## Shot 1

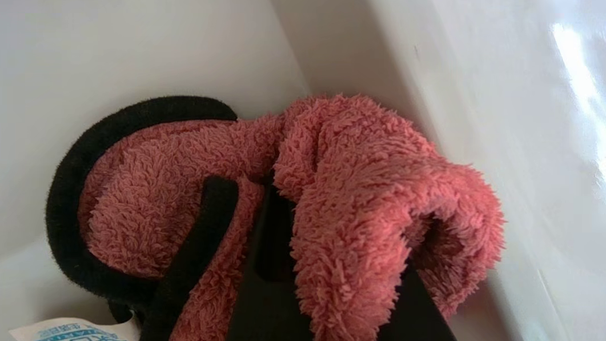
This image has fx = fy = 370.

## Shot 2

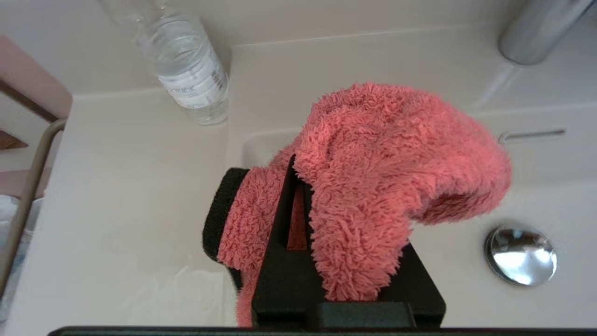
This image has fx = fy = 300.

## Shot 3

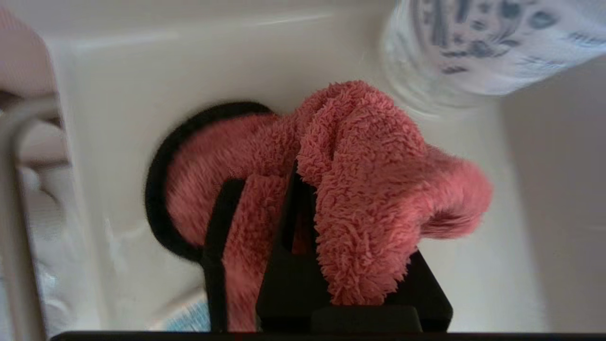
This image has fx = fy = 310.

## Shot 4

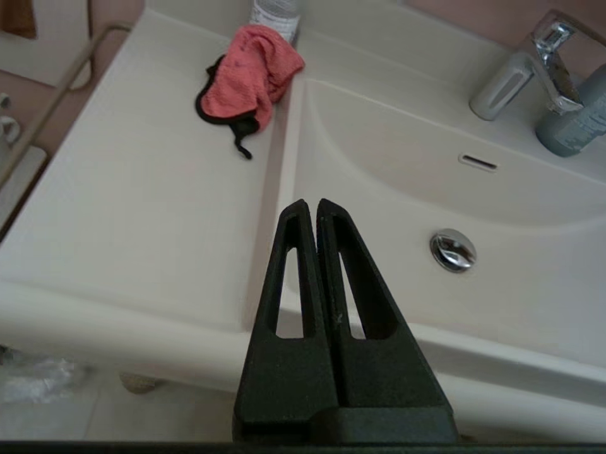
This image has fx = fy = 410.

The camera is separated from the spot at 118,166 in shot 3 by 15.6 cm.
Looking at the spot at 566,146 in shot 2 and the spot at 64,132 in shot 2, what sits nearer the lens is the spot at 566,146 in shot 2.
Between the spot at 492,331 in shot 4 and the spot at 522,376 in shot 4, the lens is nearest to the spot at 522,376 in shot 4.
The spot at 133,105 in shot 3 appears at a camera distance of 16.0 cm.
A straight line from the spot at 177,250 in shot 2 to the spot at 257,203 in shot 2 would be 25.5 cm long.
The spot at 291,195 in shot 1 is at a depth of 10.1 cm.
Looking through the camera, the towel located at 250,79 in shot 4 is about 50.9 cm away.
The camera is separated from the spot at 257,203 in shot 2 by 10.8 cm.
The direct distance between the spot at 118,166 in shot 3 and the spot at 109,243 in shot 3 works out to 3.9 cm.
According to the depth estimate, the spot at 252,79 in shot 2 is 34.6 cm from the camera.
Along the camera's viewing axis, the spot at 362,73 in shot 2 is 33.6 cm out.
